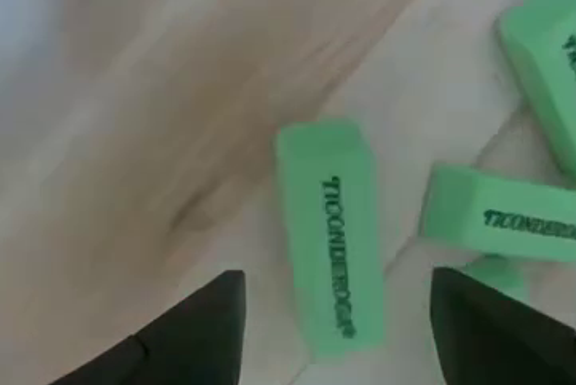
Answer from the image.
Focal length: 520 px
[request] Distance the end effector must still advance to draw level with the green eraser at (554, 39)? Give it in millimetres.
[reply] 42 mm
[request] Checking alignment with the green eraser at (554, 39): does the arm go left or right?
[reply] Right
